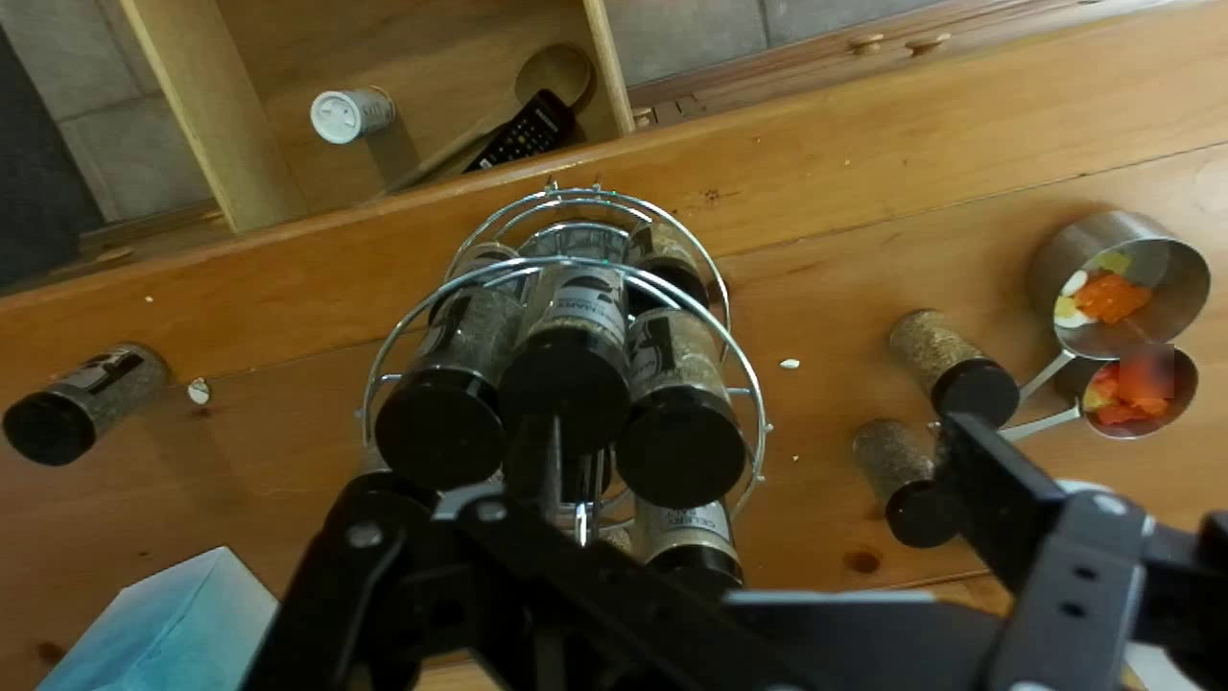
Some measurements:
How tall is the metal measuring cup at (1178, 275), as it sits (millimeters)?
approximately 46 millimeters
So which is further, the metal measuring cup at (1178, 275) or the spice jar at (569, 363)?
the metal measuring cup
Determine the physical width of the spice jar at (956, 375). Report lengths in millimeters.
approximately 39 millimeters
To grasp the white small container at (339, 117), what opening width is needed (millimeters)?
approximately 38 millimeters
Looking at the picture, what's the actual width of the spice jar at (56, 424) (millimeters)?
approximately 41 millimeters
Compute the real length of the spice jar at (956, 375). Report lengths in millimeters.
approximately 92 millimeters
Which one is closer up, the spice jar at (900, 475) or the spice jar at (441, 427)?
the spice jar at (441, 427)
